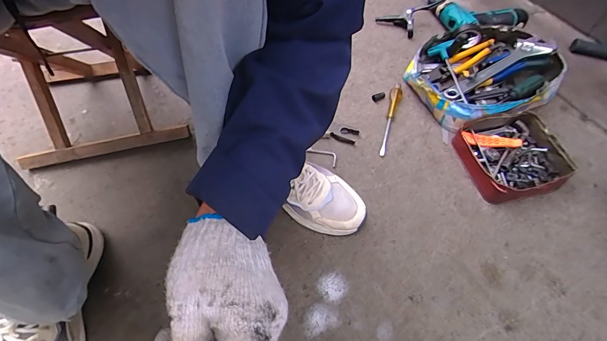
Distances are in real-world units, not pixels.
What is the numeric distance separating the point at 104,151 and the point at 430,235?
620mm

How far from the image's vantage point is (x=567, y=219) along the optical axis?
0.55 metres

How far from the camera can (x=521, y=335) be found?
480mm

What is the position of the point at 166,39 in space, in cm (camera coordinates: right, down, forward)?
(-11.2, -10.7, 27.5)

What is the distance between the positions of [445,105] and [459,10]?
34.9cm

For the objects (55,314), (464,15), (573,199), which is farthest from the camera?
(464,15)

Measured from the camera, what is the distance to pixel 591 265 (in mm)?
513

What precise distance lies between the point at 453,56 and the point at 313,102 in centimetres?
62.1

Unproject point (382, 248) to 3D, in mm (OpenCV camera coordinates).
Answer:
(132, 130, 559)

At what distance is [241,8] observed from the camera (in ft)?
0.87

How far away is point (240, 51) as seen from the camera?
30.5 cm

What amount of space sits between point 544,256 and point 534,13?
2.734ft

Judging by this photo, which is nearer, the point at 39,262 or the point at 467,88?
the point at 39,262

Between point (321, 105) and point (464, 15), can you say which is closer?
point (321, 105)

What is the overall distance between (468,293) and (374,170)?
0.26 m

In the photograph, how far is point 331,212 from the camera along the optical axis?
1.800 ft

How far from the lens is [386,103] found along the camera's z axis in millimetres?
741

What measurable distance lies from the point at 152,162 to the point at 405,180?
48.2 cm

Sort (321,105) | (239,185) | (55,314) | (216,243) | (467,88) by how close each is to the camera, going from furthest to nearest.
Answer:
(467,88)
(55,314)
(321,105)
(239,185)
(216,243)

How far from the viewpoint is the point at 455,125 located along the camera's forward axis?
0.66 metres

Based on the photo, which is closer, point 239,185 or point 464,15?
point 239,185

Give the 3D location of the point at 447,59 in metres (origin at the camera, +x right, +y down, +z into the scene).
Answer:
(0.327, -0.254, 0.766)

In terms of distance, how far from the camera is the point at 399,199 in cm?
60.3
